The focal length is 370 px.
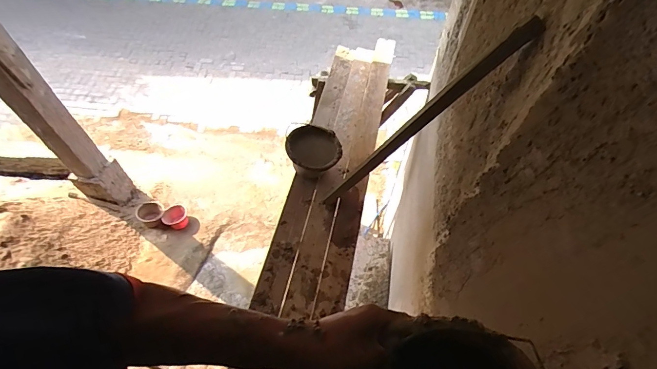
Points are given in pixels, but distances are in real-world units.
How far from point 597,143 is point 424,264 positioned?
3.679ft

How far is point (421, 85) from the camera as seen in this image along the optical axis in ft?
7.379

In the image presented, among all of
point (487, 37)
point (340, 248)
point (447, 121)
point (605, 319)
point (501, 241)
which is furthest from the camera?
point (447, 121)

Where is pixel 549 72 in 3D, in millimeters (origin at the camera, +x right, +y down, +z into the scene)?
(456, -230, 752)

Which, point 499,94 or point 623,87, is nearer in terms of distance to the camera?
point 623,87

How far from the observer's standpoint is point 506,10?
44.78 inches

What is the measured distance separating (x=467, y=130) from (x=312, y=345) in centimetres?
117.1

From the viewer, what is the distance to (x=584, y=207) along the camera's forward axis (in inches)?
22.04

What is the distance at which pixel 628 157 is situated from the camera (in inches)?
18.97

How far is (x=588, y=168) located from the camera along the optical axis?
0.560m

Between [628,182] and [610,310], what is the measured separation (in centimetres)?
16.9

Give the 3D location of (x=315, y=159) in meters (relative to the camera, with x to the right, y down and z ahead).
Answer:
(-0.056, -0.113, 1.633)

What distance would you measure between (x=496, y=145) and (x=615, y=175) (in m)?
0.536

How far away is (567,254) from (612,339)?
142 millimetres

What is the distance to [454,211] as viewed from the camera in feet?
4.417

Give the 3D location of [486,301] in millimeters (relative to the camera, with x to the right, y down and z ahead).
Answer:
(384, 285, 888)

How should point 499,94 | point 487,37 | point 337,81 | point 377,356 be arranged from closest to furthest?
point 377,356 < point 499,94 < point 487,37 < point 337,81

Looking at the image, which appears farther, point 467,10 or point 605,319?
point 467,10

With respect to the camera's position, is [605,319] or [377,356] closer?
[377,356]

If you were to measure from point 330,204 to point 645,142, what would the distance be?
1.270 m

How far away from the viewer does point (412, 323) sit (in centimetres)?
36.3

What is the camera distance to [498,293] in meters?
0.834

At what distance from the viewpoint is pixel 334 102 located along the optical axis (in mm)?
2068
